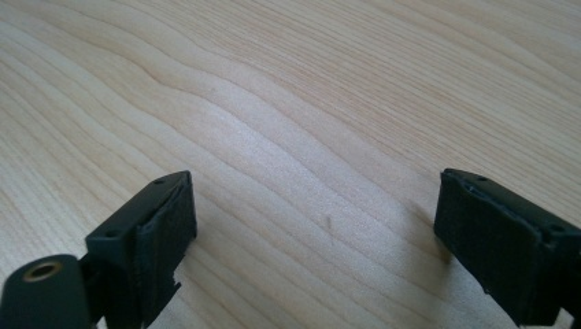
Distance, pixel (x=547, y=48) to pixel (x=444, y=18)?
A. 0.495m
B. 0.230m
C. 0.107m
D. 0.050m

D

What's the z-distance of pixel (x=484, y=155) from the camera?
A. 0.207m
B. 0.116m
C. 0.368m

B

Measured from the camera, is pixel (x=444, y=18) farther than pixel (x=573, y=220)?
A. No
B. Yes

B

